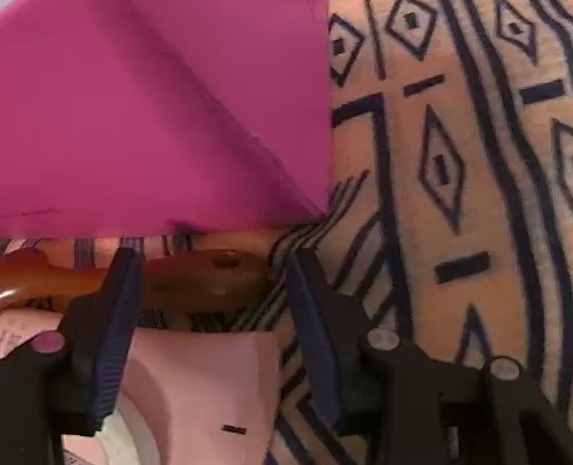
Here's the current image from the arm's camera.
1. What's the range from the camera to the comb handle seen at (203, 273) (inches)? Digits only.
5.0
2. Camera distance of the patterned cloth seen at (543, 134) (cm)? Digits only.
11.0
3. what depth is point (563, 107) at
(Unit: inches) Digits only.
4.3
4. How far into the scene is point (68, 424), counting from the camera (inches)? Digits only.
2.7
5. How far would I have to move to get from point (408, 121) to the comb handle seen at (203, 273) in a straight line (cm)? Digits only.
8.2
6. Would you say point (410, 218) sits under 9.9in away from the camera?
Yes.
